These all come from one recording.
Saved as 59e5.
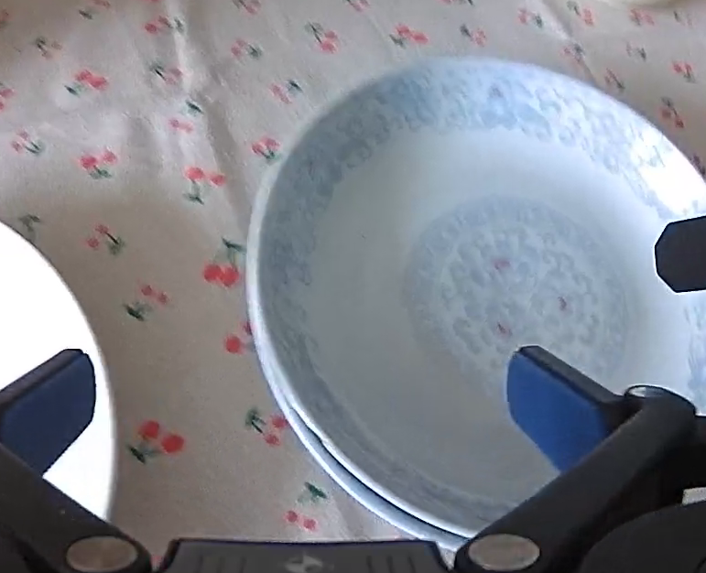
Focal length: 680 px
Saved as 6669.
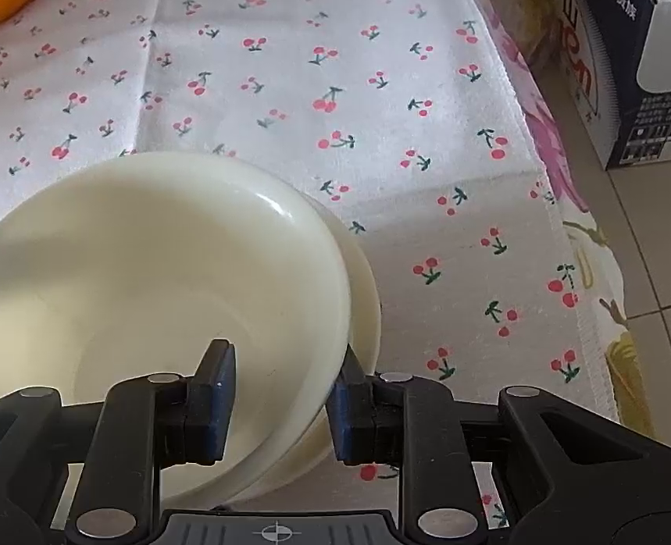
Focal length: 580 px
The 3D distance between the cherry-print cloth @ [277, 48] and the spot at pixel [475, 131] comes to 0.130 m.
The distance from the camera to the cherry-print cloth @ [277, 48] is 0.321 m.
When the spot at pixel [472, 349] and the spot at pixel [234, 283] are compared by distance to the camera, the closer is the spot at pixel [234, 283].
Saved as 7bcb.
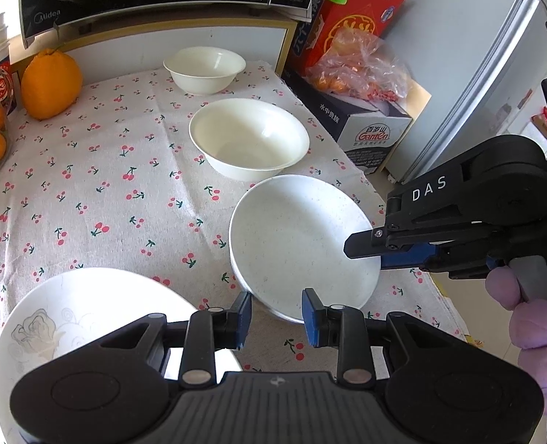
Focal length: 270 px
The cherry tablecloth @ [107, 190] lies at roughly 0.228 m from the camera.
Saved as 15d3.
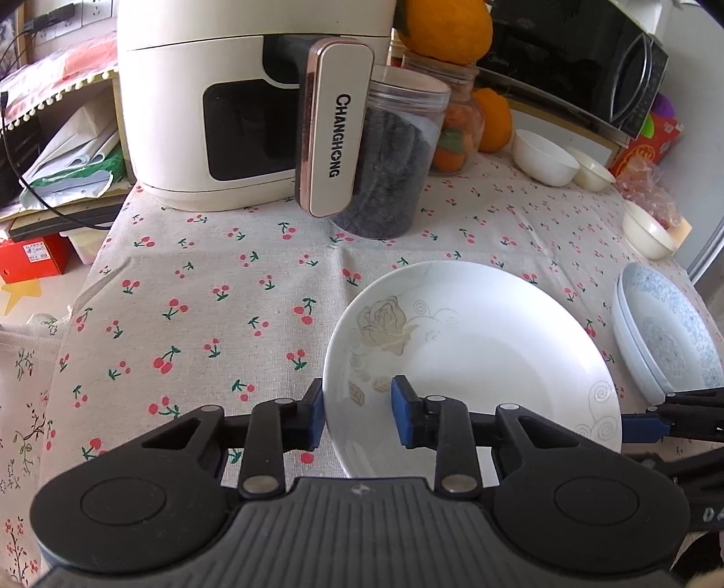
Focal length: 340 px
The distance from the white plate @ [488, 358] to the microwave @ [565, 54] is 0.537 m.
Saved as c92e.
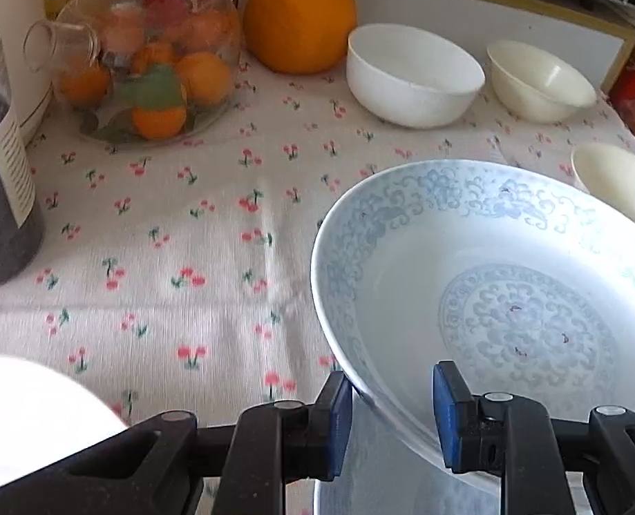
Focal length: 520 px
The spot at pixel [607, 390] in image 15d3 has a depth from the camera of 0.158 m.
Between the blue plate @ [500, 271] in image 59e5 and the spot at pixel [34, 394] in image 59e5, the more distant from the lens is the blue plate @ [500, 271] in image 59e5.
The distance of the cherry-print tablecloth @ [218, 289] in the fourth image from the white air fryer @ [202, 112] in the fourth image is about 0.119 m.
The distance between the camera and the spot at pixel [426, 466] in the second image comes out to 0.071 m.
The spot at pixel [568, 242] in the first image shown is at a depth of 0.250 m.
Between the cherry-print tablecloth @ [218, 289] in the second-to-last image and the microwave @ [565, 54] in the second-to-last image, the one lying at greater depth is the microwave.
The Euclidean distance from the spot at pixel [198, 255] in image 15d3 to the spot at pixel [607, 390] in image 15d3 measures 0.283 m.
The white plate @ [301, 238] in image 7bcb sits 0.206 m from the camera.
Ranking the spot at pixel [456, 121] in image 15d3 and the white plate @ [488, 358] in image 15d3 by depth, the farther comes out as the spot at pixel [456, 121] in image 15d3.
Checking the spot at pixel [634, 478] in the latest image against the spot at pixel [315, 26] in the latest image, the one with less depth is the spot at pixel [634, 478] in the latest image.
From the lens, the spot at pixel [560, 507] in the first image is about 0.073 m away.
